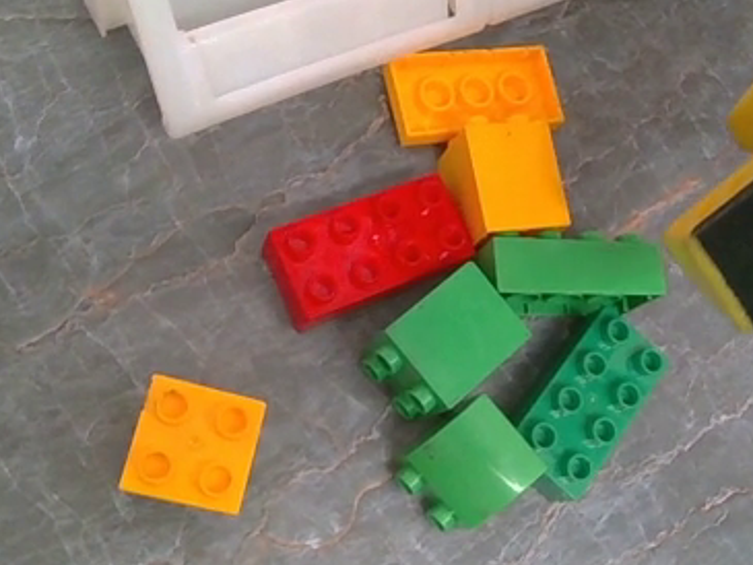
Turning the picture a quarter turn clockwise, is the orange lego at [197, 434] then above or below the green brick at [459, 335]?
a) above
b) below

a)

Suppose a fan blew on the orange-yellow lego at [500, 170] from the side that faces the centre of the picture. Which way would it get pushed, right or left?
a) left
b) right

b)

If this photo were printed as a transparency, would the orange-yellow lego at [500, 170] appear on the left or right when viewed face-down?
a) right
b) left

b)

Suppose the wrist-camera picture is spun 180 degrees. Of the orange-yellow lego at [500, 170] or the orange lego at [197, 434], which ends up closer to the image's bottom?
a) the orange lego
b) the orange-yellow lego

b)

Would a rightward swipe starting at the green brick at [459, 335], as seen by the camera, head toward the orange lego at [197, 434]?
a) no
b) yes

a)

